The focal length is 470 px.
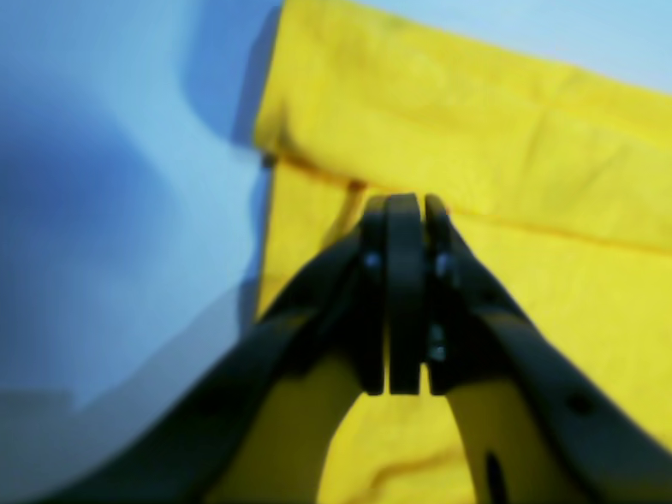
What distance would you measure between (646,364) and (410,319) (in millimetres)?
181

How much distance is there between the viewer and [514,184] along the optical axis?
0.196 meters

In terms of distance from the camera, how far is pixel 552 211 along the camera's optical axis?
0.198 m

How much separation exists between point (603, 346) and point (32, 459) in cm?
23.6

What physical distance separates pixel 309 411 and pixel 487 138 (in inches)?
6.00

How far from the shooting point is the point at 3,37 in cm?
18.3

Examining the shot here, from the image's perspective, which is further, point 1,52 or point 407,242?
point 1,52

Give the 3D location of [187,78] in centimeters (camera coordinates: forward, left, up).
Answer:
(18.8, 5.6, 6.7)

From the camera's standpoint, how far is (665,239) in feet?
0.665

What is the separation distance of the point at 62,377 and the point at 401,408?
0.408 feet

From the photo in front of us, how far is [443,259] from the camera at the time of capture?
0.093 m

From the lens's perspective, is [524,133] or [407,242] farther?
[524,133]

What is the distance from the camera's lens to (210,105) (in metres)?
0.188

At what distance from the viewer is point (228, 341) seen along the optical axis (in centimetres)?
18.3

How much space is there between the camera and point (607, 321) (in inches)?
8.07

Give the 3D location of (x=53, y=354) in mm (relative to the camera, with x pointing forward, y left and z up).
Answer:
(180, 99, -37)

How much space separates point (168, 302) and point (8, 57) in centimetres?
10.4

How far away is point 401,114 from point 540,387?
15.0cm

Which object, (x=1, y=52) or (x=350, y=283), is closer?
(x=350, y=283)

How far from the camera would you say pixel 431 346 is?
9.5cm

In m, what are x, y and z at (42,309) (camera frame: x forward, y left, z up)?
(0.181, 0.103, -0.020)
